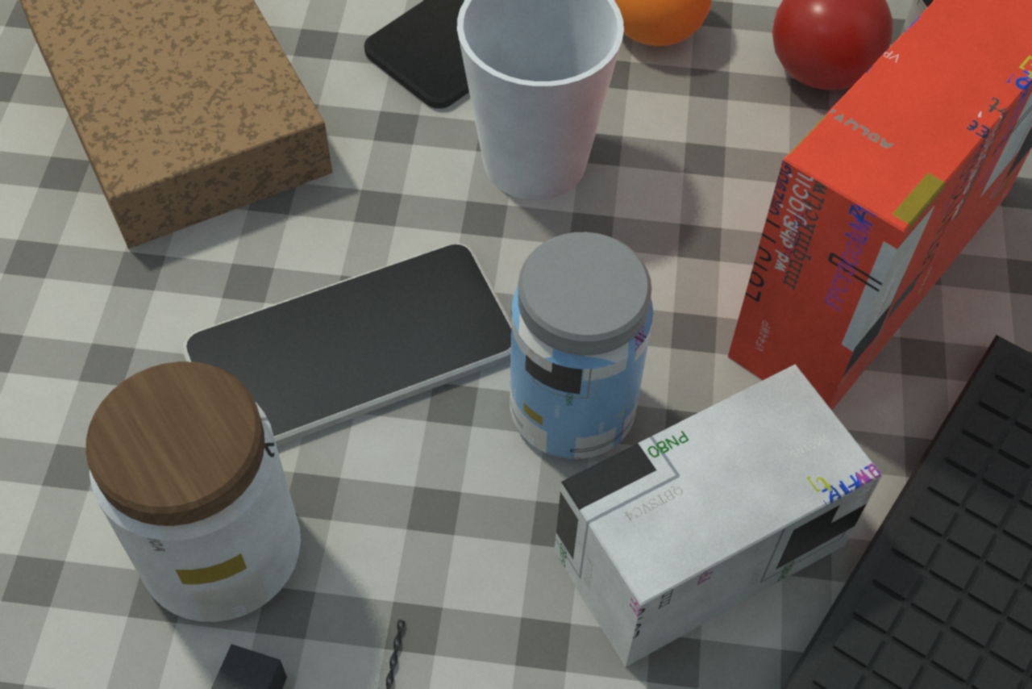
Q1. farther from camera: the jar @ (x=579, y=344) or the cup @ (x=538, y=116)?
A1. The cup

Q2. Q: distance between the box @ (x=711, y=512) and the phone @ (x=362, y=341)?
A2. Around 212 mm

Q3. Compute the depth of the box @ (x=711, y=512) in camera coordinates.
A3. Around 552 mm

